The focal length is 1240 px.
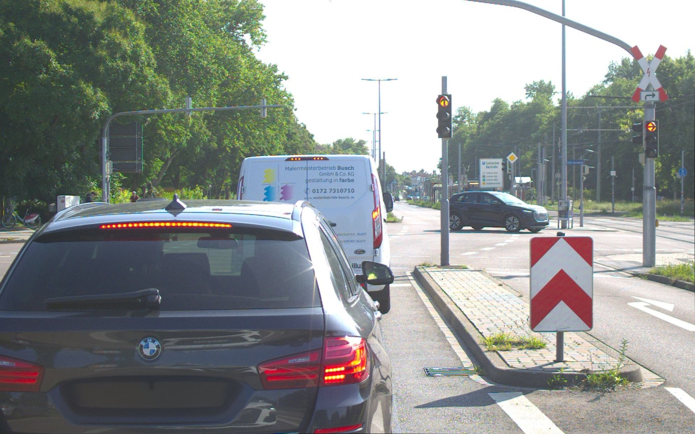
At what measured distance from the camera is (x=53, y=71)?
55432mm

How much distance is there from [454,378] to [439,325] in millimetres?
3947

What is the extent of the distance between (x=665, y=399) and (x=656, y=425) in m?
1.11

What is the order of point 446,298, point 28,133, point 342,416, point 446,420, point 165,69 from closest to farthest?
point 342,416, point 446,420, point 446,298, point 28,133, point 165,69

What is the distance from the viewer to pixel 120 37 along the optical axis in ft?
192

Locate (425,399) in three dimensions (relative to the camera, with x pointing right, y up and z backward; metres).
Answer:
(0.59, -1.36, -9.10)

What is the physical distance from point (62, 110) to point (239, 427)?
52.1 meters

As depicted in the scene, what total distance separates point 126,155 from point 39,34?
1000 centimetres

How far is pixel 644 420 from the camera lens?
27.0ft

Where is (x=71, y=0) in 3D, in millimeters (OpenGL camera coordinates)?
(-12794, 9887, -58075)

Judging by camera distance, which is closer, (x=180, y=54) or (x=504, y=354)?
(x=504, y=354)

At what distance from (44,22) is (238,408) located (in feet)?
182

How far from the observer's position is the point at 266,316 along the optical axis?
4579 mm

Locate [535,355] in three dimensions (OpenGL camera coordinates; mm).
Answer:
(1549, -1152, -10076)

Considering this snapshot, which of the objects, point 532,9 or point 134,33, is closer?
point 532,9

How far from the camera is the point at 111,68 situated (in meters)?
56.8

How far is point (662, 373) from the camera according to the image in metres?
10.3

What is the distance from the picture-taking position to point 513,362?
10.3m

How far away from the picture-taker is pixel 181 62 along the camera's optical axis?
6581 cm

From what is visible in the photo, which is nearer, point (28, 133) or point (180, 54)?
point (28, 133)

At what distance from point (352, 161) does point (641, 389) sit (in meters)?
6.15

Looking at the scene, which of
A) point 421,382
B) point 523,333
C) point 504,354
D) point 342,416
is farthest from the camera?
point 523,333

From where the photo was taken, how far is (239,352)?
4.51 metres
